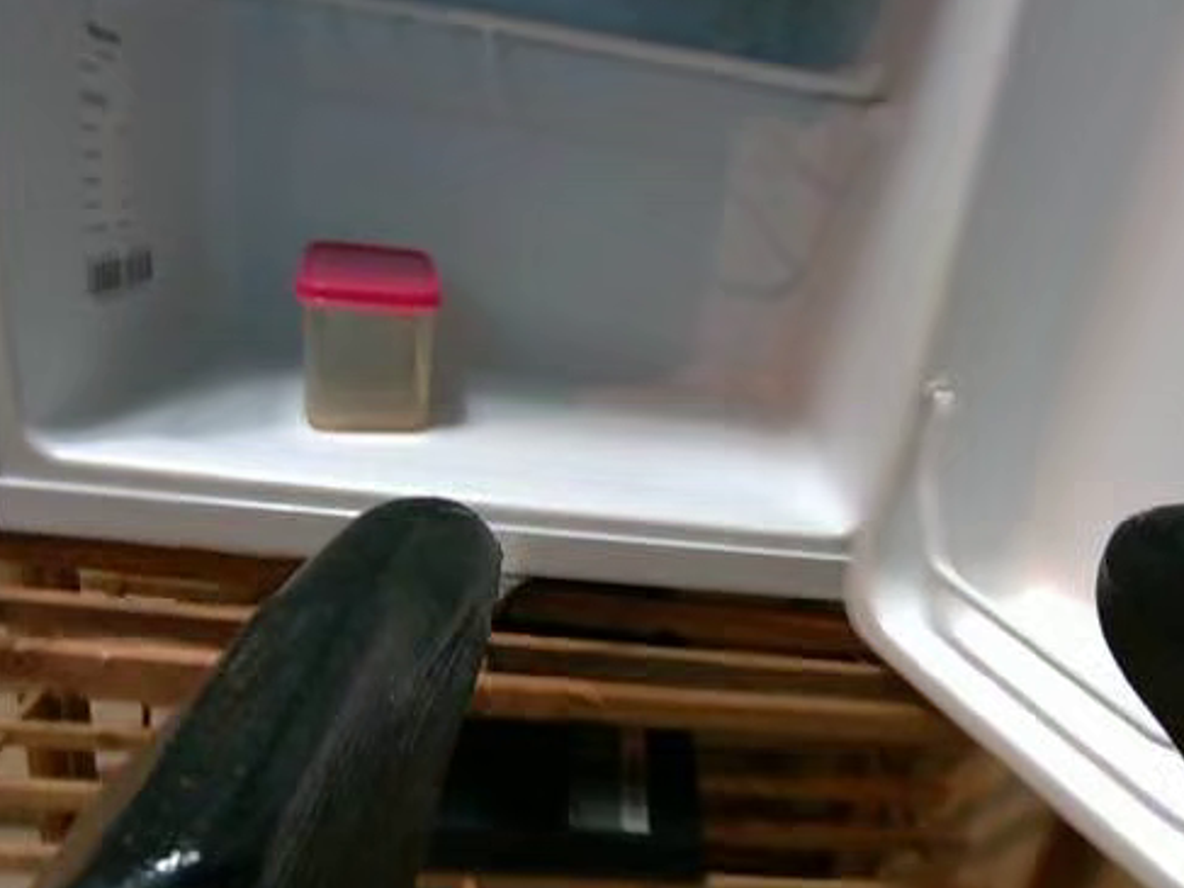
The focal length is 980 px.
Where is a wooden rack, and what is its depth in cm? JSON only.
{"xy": [866, 857], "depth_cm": 67.7}
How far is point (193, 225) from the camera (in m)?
0.51
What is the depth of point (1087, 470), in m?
0.32
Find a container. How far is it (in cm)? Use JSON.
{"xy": [370, 298], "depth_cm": 43.8}
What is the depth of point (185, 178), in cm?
49.0
